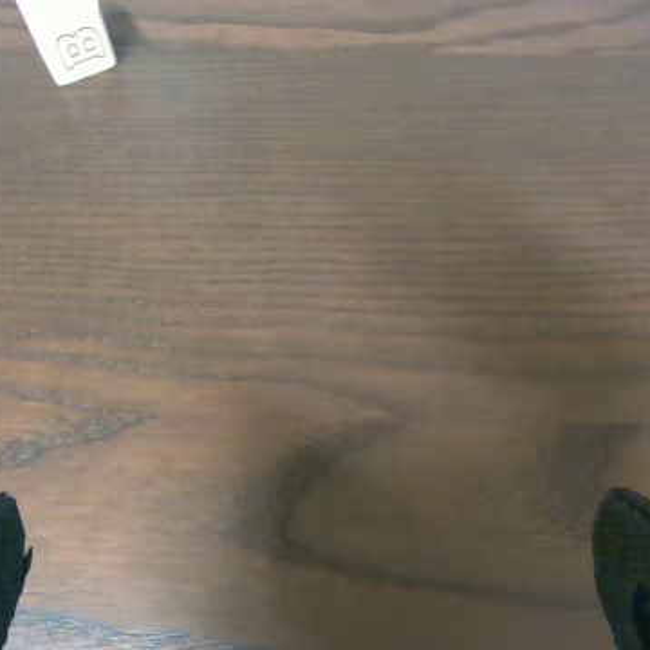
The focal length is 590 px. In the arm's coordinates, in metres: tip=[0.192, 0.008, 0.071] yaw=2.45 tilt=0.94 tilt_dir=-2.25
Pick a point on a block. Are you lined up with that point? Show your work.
Block: at (74, 42)
Going straight down, the gripper lands at: (303, 587)
Gap right in the picture ≈ -0.101 m
Gap up in the picture ≈ 0.215 m
Picture right, in the arm's axes = (cos(yaw), sin(yaw)) = (cos(2.45), sin(2.45)) = (-0.770, 0.638)
Picture up, in the arm's axes = (-sin(yaw), cos(yaw)) = (-0.638, -0.770)
Move = gap right * picture right + gap up * picture up = -0.101 * (-0.770, 0.638) + 0.215 * (-0.638, -0.770) = (-0.059, -0.230) m
New position = tip + move = (0.192, 0.008) + (-0.059, -0.230) = (0.133, -0.222) m
Length of the move = sqrt((-0.059)^2 + (-0.230)^2) = 0.237 m
Lined up (within 0.02 m)? 0.237 >= 0.02, so no
